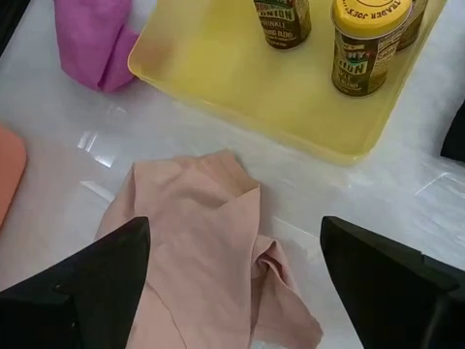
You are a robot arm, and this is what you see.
In a straight line, how far is the yellow-lidded spice jar at 279,20 from the fingertips (inches)?
10.2 inches
Please say distance from gripper finger tip until the yellow lid. In inches, please.
7.2 inches
Tell me whether the jaws would still fall short of the tan cloth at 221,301 once pushed 9 inches along their axis. Reply YES or NO.
NO
Gripper-frame vertical error to the tan cloth (inches)?
down by 6.1 inches
